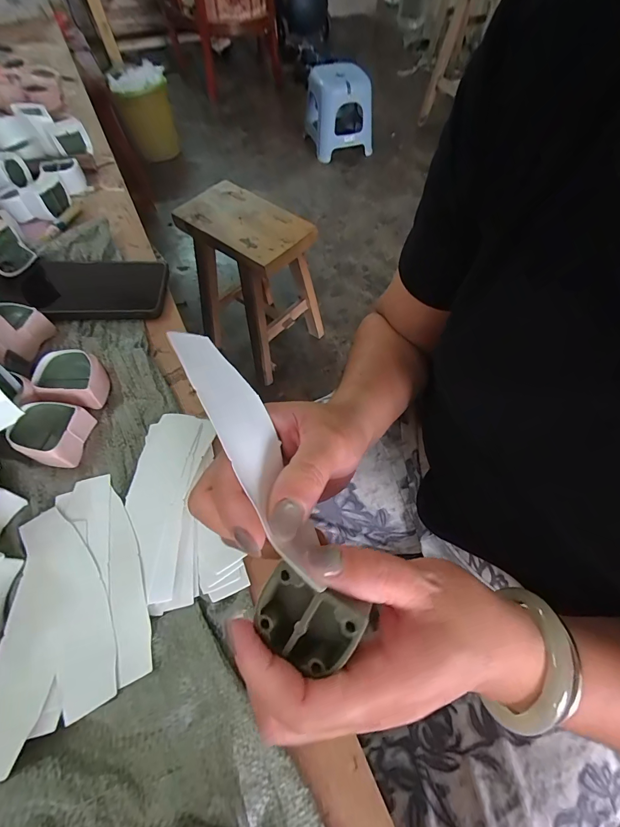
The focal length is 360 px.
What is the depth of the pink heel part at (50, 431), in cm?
28.6
